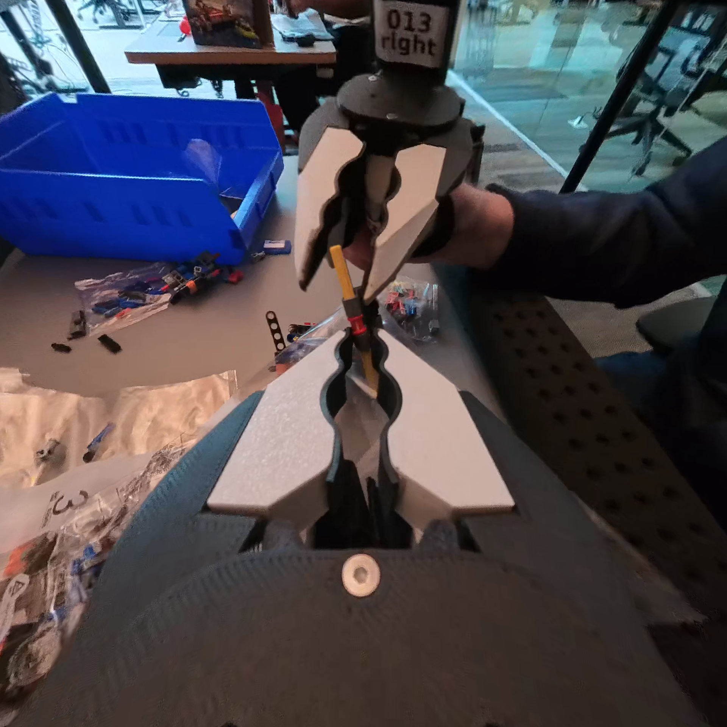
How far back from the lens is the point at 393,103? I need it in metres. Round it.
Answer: 0.17
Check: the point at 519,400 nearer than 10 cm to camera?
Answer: No.
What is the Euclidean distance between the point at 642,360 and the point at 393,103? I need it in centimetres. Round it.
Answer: 49
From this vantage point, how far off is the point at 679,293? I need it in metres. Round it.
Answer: 1.40
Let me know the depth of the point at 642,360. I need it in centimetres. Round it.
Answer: 44
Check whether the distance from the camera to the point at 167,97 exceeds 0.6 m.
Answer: No.
